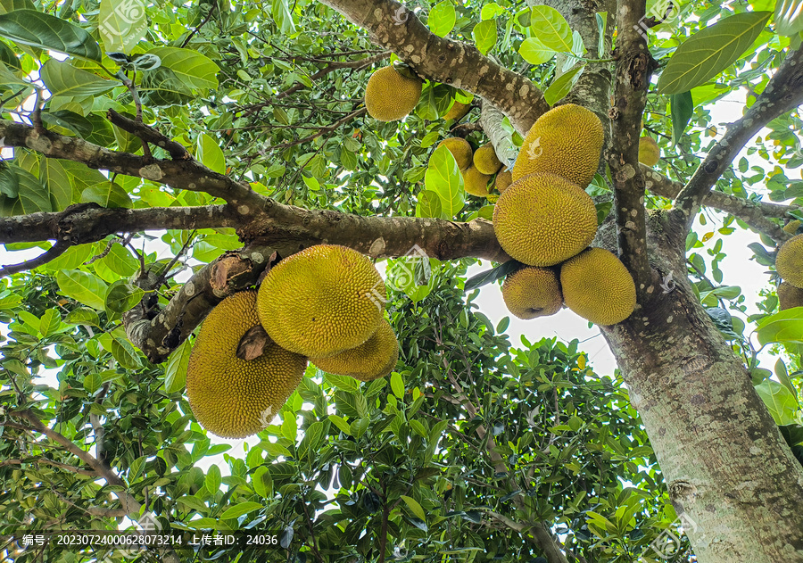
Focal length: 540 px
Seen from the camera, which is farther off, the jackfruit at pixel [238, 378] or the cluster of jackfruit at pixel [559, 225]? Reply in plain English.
Of the jackfruit at pixel [238, 378] and the cluster of jackfruit at pixel [559, 225], the more distant from the viewpoint is the cluster of jackfruit.
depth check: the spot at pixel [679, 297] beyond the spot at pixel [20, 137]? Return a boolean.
true
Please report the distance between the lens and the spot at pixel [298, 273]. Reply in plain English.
Looking through the camera, the spot at pixel [298, 273] is about 1.22 m away.
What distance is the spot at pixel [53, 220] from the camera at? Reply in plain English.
Relative to the camera, the spot at pixel [53, 220] sits at a depth of 1.12 m.
